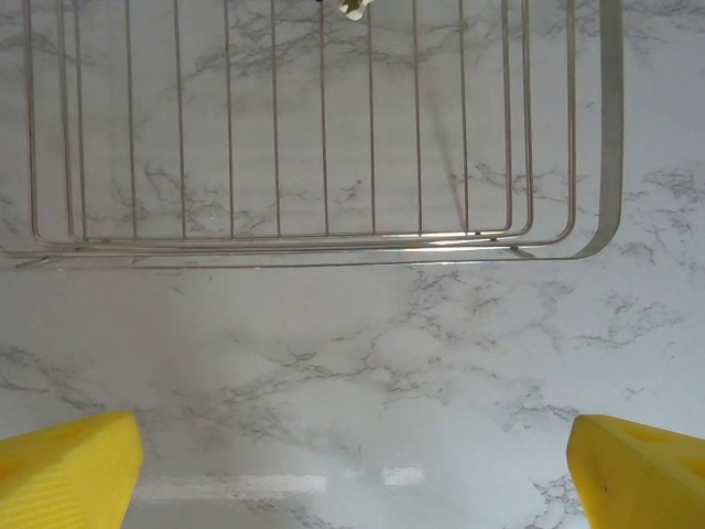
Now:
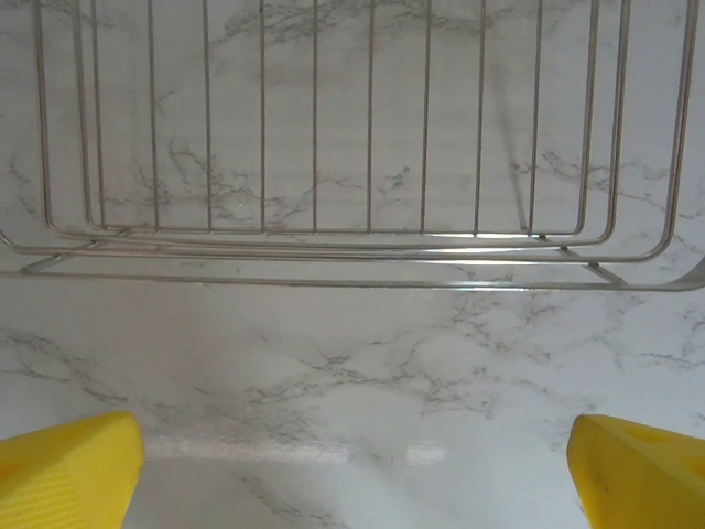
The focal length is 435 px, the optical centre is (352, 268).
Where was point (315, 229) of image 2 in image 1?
[279, 235]
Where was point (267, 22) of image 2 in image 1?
[232, 59]
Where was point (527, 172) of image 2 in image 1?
[463, 181]
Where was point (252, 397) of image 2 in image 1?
[226, 396]
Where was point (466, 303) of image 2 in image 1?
[418, 299]
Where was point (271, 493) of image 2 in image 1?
[246, 490]
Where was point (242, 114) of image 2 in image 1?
[212, 138]
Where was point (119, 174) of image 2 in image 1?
[98, 194]
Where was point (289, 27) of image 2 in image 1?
[251, 63]
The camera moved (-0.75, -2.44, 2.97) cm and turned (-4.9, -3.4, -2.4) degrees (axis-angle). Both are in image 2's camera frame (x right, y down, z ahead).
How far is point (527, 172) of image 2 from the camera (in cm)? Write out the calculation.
In image 1: (463, 181)
Lens distortion: small
Without the rotation = (463, 181) rotated by (4.9, 3.4, 2.4) degrees = (498, 145)
Disparity in x = 498 − 527 = -29 px
Pixels from centre = 498 − 352 = 146 px
Depth = (focal length × move right − pixels from centre × move ahead) ÷ disparity = (435 × (-0.75) − 146 × 2.97) ÷ (-29) = (-326.25 − 433.62) ÷ (-29) = -759.87 ÷ (-29) = 26.2 cm
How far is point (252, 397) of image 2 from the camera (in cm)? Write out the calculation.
In image 1: (226, 396)
Lens distortion: small
Without the rotation = (226, 396) rotated by (4.9, 3.4, 2.4) degrees = (252, 350)
Disparity in y = 350 − 397 = -47 px
Pixels from centre = 350 − 268 = 82 px
Depth = (focal length × move down − pixels from centre × move ahead) ÷ disparity = (435 × (-2.44) − 82 × 2.97) ÷ (-47) = (-1061.4 − 243.54) ÷ (-47) = -1304.94 ÷ (-47) = 27.8 cm
